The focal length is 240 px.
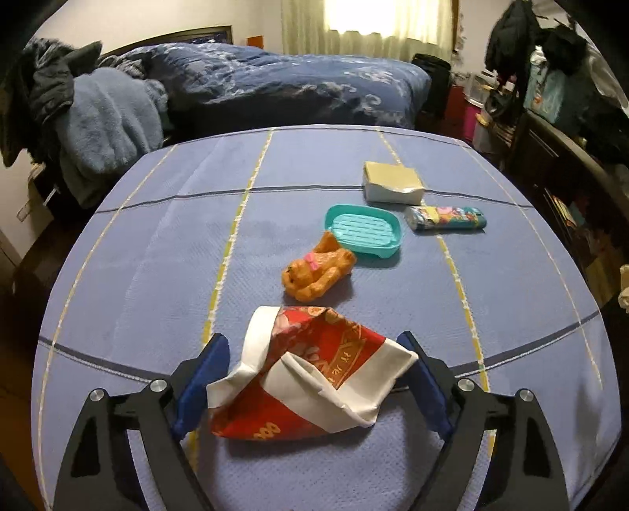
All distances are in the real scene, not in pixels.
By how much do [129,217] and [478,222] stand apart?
32.9cm

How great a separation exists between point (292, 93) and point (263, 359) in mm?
506

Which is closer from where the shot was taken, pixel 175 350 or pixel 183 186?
pixel 175 350

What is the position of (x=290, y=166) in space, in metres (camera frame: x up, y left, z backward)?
(0.106, 0.020, -0.231)

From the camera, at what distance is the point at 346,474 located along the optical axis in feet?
0.257

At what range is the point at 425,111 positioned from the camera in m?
1.924

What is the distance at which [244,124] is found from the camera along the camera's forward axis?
1.570 feet

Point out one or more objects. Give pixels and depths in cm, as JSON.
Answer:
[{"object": "crumpled red-and-white wrapper", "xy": [311, 377], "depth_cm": 7.5}, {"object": "orange toy", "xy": [319, 271], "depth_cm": 12.6}, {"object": "teal soap dish", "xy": [364, 230], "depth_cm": 15.9}, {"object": "pale box", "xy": [393, 183], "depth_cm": 18.0}, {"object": "printed tube", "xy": [446, 220], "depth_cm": 16.7}, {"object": "desk", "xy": [118, 275], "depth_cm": 14.5}]

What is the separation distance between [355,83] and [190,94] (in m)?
0.421

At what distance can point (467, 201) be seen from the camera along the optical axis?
202mm

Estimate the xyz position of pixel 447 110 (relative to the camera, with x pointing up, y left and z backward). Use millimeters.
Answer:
(1720, -1480, -1848)

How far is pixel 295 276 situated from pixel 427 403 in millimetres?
86

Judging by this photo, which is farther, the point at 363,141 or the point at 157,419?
the point at 363,141

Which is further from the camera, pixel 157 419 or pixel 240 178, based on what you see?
pixel 240 178

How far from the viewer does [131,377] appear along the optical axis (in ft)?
0.331

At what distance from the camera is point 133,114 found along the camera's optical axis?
36.6cm

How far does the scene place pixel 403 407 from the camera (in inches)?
3.82

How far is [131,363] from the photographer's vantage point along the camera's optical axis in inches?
4.18
